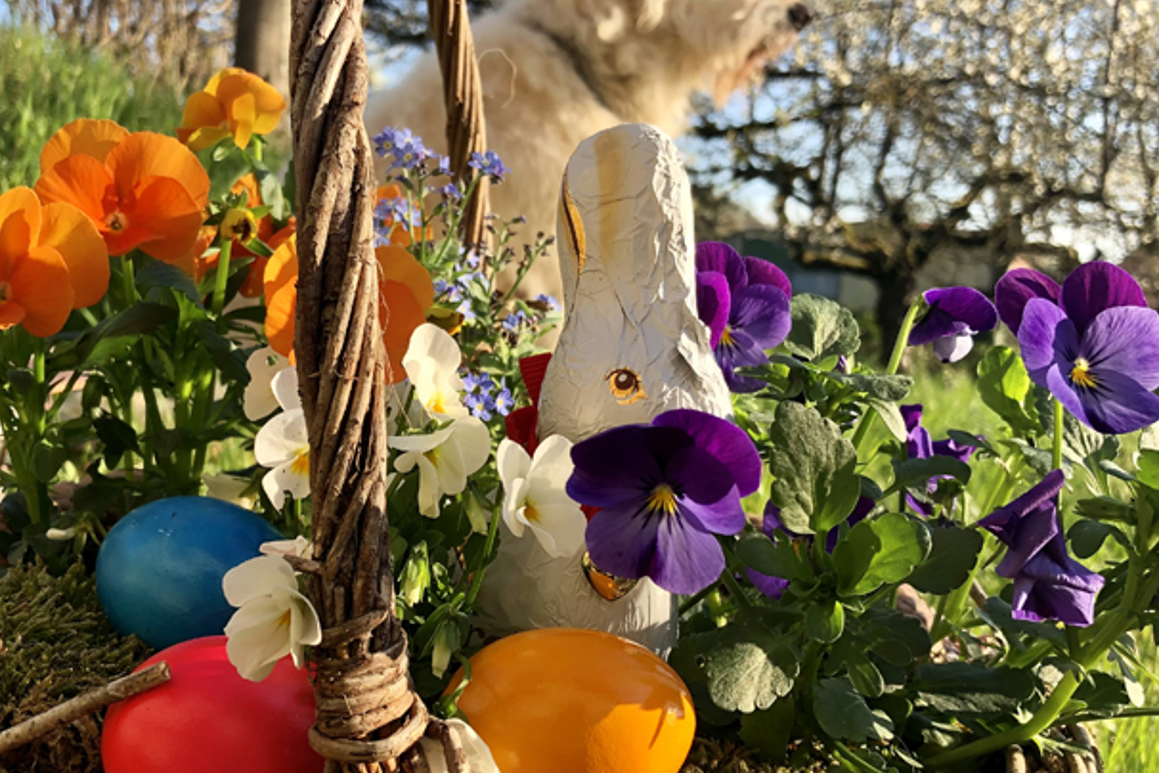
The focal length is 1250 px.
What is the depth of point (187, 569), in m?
0.313
